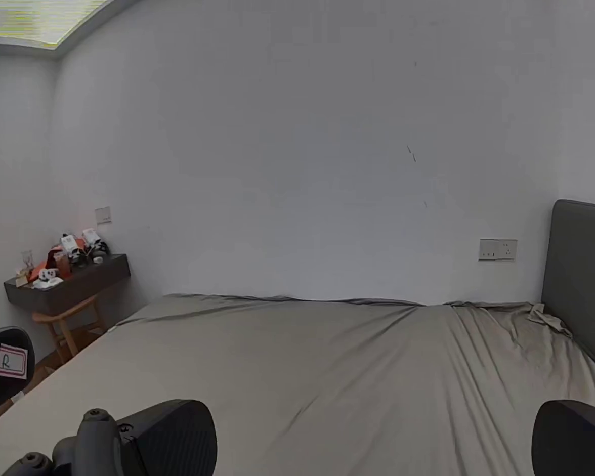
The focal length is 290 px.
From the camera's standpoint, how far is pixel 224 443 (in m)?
0.547

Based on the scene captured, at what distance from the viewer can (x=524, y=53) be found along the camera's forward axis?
2.633ft

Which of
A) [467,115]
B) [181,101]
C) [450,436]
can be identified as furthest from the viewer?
[181,101]

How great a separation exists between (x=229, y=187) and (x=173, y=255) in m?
0.506

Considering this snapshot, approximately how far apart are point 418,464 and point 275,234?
104.3 centimetres

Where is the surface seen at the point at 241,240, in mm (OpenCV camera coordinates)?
(-265, 6, 1349)

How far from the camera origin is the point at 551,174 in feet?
2.863

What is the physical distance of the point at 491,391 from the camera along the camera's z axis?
0.555m

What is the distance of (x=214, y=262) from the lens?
1.420 m

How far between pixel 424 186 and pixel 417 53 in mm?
568

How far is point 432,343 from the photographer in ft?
2.754

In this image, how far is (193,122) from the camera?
1.307 metres

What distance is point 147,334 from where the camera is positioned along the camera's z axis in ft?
3.631

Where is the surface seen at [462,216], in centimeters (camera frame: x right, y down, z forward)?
(66.4, -10.3, 103.7)

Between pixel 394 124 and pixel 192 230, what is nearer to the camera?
pixel 394 124

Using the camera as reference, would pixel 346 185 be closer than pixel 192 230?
Yes

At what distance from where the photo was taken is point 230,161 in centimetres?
128.5

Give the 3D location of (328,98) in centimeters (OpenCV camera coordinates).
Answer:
(9.9, -57.4, 110.7)

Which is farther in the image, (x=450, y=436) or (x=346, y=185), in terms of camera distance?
(x=346, y=185)

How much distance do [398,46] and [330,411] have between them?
1.310m

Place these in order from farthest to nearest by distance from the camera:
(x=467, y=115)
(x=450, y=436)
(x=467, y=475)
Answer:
(x=467, y=115)
(x=450, y=436)
(x=467, y=475)

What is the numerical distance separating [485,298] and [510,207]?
1.405 ft

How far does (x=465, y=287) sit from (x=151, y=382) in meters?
1.277
